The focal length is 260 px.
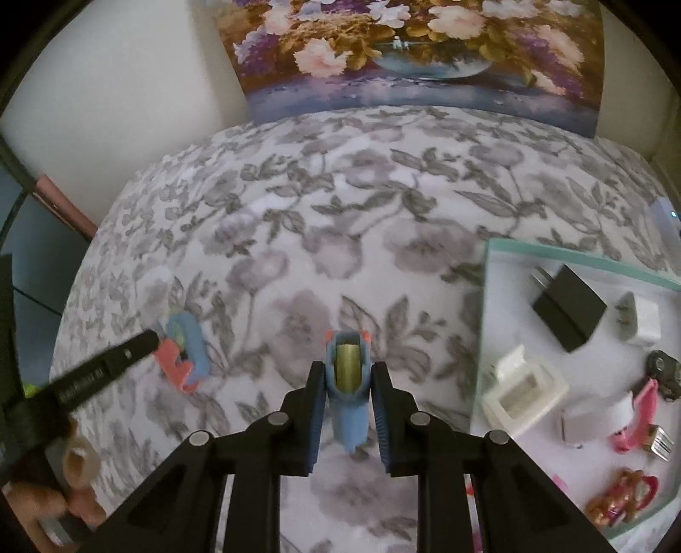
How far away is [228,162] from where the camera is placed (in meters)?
0.34

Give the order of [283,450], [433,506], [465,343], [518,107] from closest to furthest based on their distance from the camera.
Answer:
[433,506] < [283,450] < [465,343] < [518,107]

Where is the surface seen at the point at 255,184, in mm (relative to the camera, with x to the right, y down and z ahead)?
(-113, -145, 293)

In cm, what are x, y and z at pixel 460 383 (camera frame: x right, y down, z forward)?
(7.8, 5.7, 15.9)

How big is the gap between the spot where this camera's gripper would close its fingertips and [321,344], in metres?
0.07

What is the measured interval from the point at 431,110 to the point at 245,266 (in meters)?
0.33

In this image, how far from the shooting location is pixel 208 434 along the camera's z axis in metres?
0.07

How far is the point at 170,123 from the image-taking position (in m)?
0.42

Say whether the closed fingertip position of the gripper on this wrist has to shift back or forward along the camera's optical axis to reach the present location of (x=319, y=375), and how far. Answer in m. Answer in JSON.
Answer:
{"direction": "back", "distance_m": 0.022}

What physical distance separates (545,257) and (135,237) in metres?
0.56

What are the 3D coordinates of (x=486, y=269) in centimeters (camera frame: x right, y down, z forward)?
(9.3, -2.0, 15.4)

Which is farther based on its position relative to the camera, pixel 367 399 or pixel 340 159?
pixel 340 159

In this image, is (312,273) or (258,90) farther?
(258,90)

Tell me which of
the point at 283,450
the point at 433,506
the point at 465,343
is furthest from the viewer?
the point at 465,343

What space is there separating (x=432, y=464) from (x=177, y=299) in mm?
289

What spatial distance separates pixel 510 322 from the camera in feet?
0.54

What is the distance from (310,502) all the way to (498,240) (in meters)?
0.23

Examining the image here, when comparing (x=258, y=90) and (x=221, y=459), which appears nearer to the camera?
(x=221, y=459)

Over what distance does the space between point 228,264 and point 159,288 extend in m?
0.11

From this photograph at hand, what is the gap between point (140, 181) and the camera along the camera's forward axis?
464 mm

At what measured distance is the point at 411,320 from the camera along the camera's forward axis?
185mm

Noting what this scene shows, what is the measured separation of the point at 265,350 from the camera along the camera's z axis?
20.2 cm

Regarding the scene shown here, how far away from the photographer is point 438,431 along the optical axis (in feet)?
0.24

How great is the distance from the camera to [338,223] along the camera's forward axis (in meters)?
0.23

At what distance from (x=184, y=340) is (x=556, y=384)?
0.950ft

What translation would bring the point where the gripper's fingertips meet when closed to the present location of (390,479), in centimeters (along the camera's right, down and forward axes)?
(2.9, 8.4, 1.5)

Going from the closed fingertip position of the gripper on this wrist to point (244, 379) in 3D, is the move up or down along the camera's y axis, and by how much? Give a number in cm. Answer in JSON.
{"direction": "down", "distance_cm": 2.9}
